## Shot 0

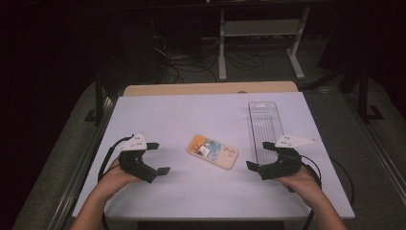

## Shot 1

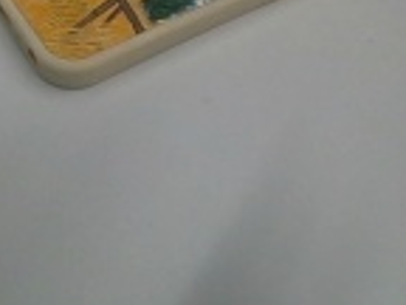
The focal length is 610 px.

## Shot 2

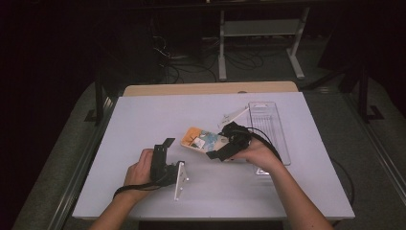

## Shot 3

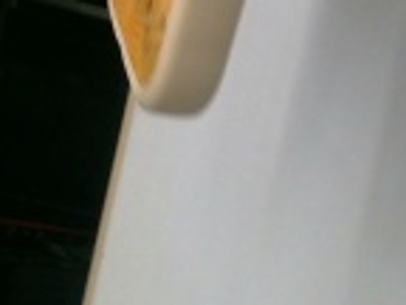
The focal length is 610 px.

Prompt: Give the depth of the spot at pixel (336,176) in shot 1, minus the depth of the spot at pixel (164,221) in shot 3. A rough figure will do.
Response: -13 centimeters

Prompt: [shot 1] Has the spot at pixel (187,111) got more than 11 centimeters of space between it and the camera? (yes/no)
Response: Yes

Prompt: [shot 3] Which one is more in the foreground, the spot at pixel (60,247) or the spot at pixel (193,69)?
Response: The spot at pixel (193,69)

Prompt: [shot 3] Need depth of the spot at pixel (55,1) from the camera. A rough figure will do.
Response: 155 centimeters

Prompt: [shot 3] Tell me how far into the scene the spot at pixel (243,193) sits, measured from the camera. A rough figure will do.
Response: 26 centimeters

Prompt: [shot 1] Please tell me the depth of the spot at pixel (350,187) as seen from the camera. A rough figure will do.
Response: 21 centimeters

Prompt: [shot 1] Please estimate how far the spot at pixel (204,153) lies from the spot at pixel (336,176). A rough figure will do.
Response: 5 centimeters

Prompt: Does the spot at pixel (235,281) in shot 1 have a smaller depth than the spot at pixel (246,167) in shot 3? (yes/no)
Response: Yes

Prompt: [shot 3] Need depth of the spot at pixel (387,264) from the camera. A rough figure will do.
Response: 18 centimeters

